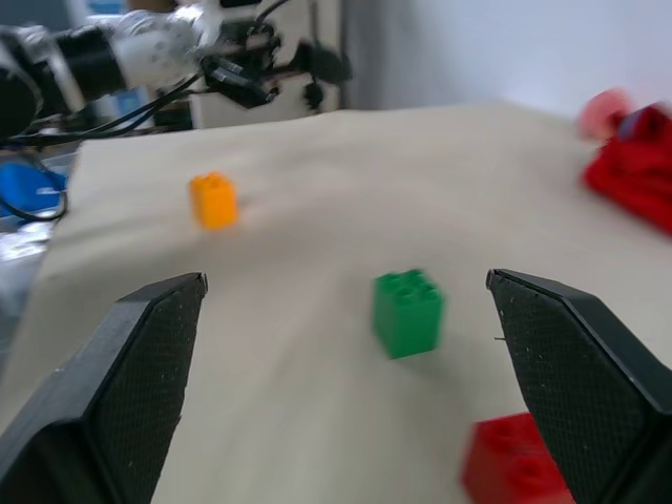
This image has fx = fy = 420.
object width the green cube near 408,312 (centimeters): 4.1
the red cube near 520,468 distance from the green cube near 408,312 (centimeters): 9.5
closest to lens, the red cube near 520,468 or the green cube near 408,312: red cube
